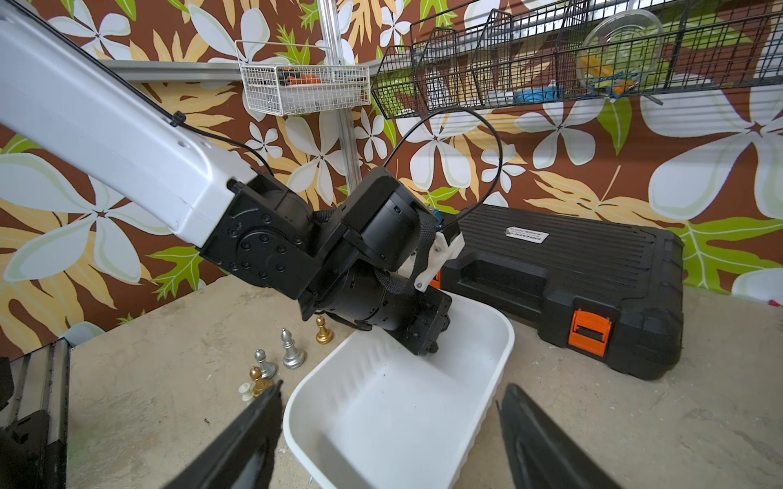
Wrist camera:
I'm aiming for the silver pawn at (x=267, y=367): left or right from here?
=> Left
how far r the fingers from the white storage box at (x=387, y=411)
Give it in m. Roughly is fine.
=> Roughly 0.25 m
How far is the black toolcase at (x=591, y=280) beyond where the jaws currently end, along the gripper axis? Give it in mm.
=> Roughly 233 mm
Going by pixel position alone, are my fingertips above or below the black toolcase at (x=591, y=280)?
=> Below
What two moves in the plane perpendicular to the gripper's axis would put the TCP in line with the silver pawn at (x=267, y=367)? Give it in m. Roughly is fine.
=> Left 0.17 m; down 0.22 m
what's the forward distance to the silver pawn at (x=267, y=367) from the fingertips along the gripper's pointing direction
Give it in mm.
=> Roughly 200 mm
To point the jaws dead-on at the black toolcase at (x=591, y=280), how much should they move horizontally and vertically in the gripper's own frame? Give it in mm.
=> Right 255 mm; down 108 mm
